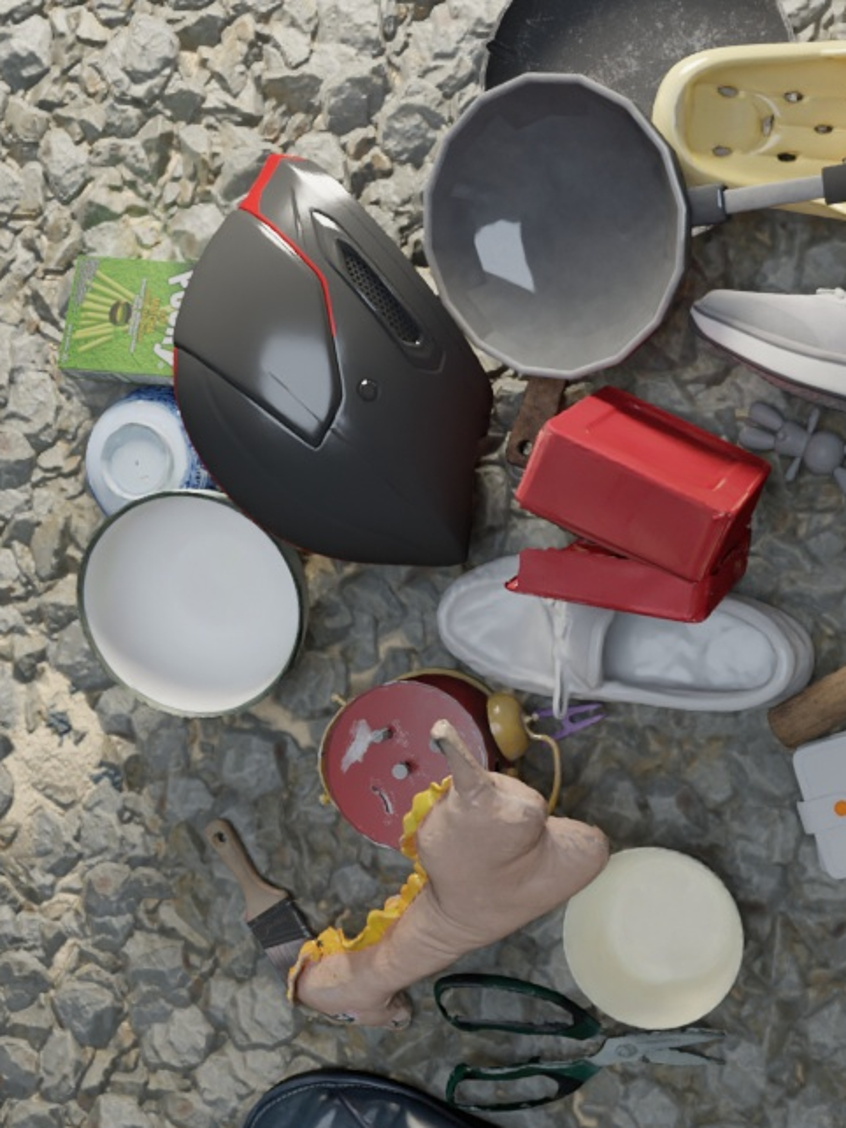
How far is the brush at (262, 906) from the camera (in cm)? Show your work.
Edge pixels: (212, 821), (298, 958)
Actual size across the line of sight ≈ 11.2 cm
Size in the image = √((298 - 212)² + (958 - 821)²) = 162 px
Focal length ≈ 1610 px
Distance = focal length × actual size / size in the image = 1610 × 11.2 / 162 = 111.3 cm
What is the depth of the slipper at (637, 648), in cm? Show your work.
Edge pixels: (437, 609), (809, 681)
Actual size across the line of sight ≈ 24.2 cm
Size in the image = √((809 - 437)² + (681 - 609)²) = 379 px
Distance = focal length × actual size / size in the image = 1610 × 24.2 / 379 = 102.8 cm
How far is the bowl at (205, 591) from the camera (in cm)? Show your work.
Edge pixels: (77, 604), (304, 604)
Actual size across the line of sight ≈ 15.1 cm
Size in the image = 304 - 77 = 227 px
Distance = focal length × actual size / size in the image = 1610 × 15.1 / 227 = 107.1 cm
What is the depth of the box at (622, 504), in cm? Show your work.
Edge pixels: (520, 479), (751, 533)
Actual size across the line of sight ≈ 14.3 cm
Size in the image = √((751 - 520)² + (533 - 479)²) = 237 px
Distance = focal length × actual size / size in the image = 1610 × 14.3 / 237 = 97.1 cm
